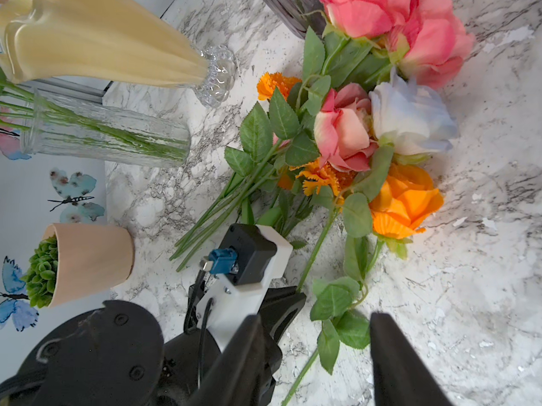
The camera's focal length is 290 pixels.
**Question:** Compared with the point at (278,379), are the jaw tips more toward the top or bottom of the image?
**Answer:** top

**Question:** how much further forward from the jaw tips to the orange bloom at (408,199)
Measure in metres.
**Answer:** approx. 0.119 metres

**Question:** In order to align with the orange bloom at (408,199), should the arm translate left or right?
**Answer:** right

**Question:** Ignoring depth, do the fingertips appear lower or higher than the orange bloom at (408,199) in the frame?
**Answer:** lower

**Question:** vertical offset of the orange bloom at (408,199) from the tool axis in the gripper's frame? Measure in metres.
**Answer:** down 0.025 metres

